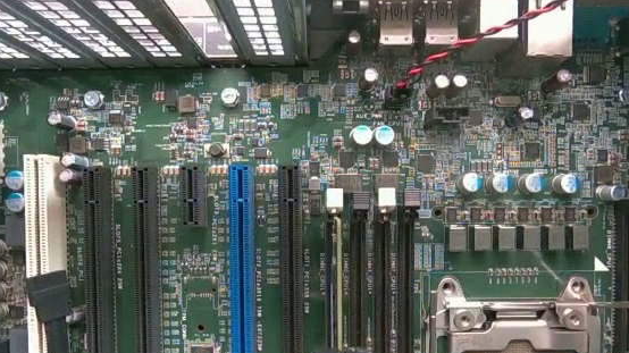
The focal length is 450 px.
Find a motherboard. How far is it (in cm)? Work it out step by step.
Pixel: (243, 220)
Opposite edges: (3, 275), (616, 245)
Size in the image = √((616 − 3)² + (275 − 245)²) = 614 px
True size ≈ 26.6 cm
Depth = focal length × true size ÷ size in the image = 450 × 26.6 ÷ 614 = 19.5 cm
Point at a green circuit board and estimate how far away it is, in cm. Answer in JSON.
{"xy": [295, 116], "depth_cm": 19.1}
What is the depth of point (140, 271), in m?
0.19
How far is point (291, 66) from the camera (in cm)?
19.1
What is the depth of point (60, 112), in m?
0.19
